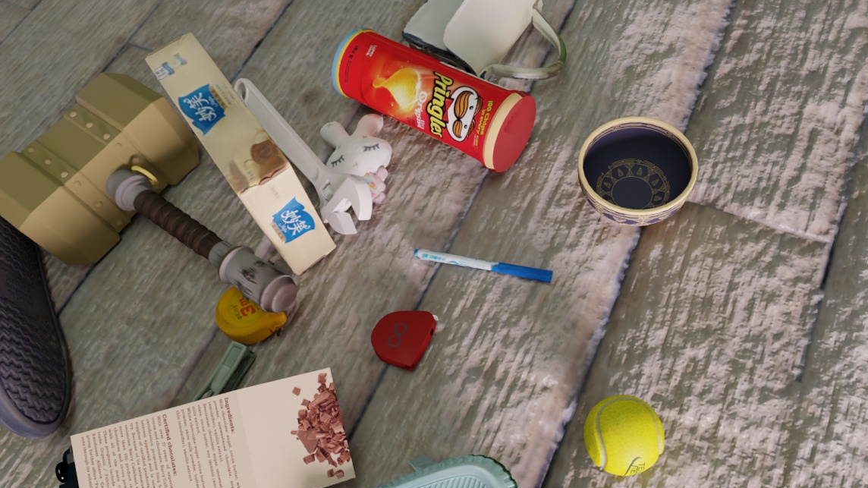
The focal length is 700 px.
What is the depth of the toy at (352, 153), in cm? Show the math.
Opposite edges: (375, 114), (375, 204)
True size ≈ 9.7 cm
Size in the image = 204 - 114 = 90 px
Distance = focal length * true size / size in the image = 700 * 9.7 / 90 = 75.4 cm
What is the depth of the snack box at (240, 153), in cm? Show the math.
Opposite edges: (169, 45), (320, 260)
True size ≈ 26.2 cm
Size in the image = sqrt((320 - 169)^2 + (260 - 45)^2) = 263 px
Distance = focal length * true size / size in the image = 700 * 26.2 / 263 = 69.7 cm
